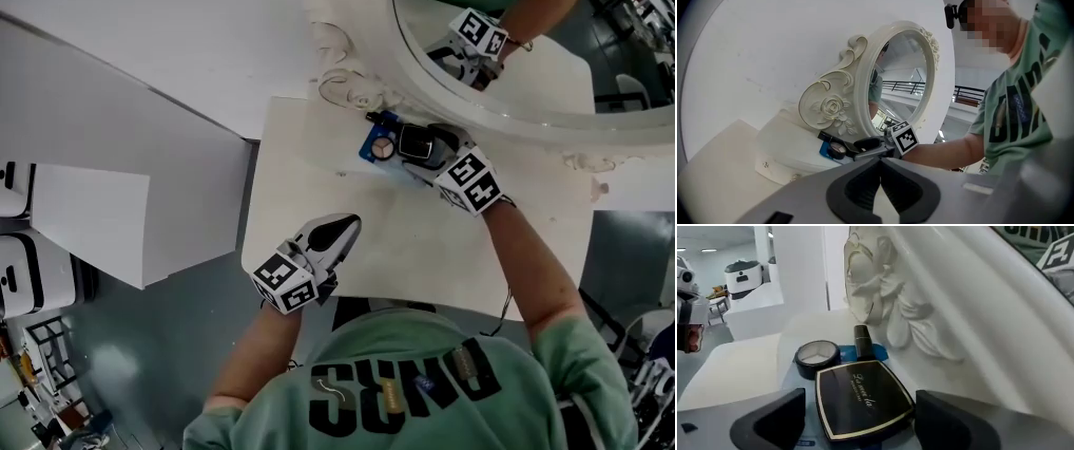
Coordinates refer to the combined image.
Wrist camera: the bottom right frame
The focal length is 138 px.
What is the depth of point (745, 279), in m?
1.581
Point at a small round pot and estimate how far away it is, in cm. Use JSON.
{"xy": [817, 358], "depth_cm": 13.7}
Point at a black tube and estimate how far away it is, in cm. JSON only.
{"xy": [863, 338], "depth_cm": 17.1}
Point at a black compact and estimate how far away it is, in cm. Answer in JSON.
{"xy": [863, 404], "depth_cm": 9.9}
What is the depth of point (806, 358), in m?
0.136
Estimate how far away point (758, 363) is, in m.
0.286
